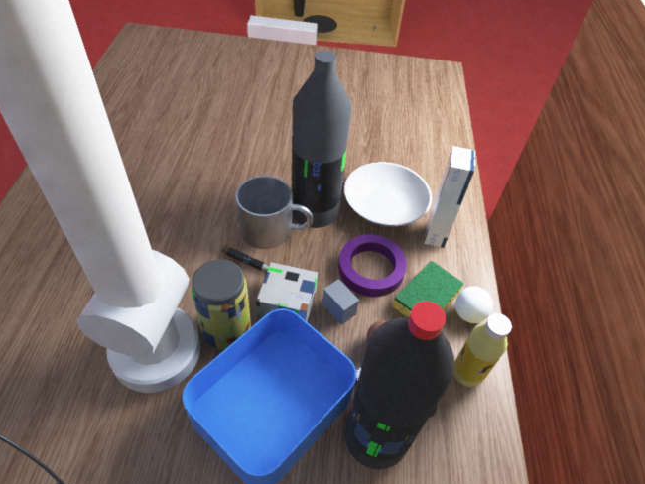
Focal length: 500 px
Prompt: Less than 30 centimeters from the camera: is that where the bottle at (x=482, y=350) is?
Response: no

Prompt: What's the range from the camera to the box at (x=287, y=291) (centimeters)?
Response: 75.5 centimeters

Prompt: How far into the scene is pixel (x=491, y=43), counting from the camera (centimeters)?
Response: 255.5 centimeters

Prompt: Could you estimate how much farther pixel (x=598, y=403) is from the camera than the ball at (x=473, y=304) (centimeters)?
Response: 19.9 centimeters

